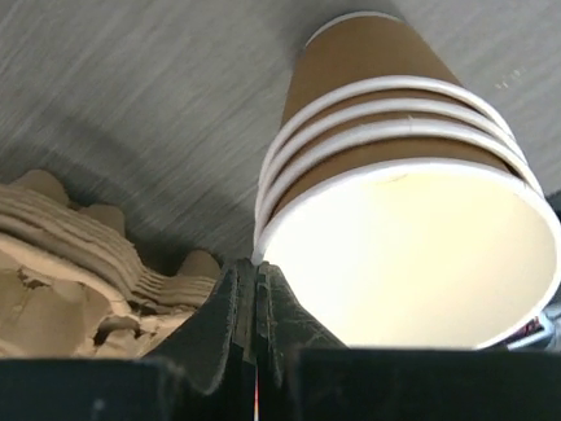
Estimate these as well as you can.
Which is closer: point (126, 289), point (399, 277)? Point (399, 277).
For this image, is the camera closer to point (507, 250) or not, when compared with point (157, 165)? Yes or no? Yes.
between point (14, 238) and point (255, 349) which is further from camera Point (14, 238).
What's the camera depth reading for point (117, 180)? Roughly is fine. 29 centimeters.
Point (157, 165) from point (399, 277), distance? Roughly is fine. 16 centimeters.
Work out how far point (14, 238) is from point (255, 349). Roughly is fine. 18 centimeters.
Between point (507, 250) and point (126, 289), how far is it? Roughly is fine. 18 centimeters.
